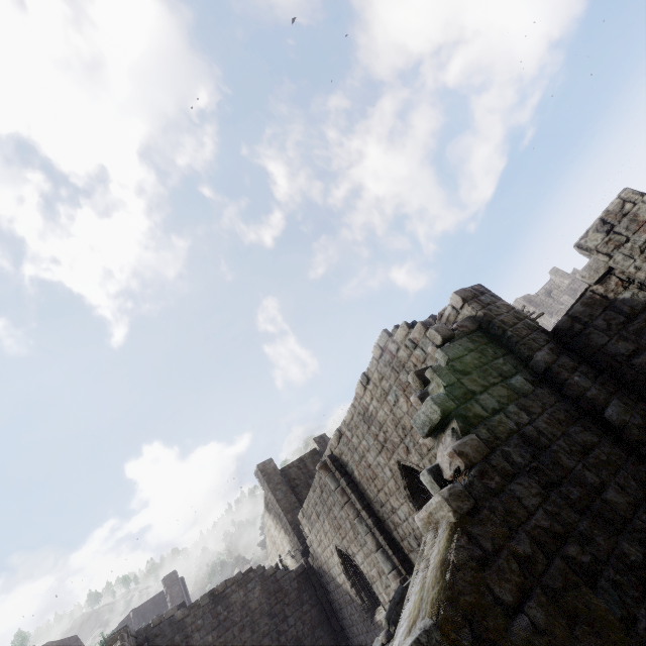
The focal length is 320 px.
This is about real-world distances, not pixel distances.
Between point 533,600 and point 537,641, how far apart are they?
360 millimetres

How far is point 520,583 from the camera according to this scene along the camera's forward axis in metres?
3.62

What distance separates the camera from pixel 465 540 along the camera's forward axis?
3861mm

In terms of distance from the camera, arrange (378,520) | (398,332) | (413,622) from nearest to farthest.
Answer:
(413,622) → (398,332) → (378,520)

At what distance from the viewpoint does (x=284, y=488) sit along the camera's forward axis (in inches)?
898

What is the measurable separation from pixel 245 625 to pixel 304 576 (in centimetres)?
379

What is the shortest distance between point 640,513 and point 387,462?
303 inches

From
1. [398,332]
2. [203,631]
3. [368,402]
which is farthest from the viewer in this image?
[203,631]

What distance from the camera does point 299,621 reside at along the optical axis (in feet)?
58.3

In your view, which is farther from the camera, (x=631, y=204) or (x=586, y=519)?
(x=631, y=204)

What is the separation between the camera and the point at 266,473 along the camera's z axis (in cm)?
2327

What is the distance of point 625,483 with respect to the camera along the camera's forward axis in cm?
505

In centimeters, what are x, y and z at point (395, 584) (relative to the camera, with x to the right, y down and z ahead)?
(262, 950, 1171)

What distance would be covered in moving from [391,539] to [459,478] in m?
9.76

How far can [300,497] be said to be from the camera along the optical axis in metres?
23.0

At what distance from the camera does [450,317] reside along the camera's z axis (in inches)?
320

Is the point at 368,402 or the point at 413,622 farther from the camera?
the point at 368,402

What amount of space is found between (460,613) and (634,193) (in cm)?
756

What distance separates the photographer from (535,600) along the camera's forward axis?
3525 millimetres

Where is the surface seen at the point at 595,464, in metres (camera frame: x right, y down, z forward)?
(4.39, 2.29, 5.21)

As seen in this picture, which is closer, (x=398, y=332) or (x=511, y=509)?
(x=511, y=509)

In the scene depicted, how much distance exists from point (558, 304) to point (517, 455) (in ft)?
232

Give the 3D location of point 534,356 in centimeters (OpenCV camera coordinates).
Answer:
(438, 70, 668)
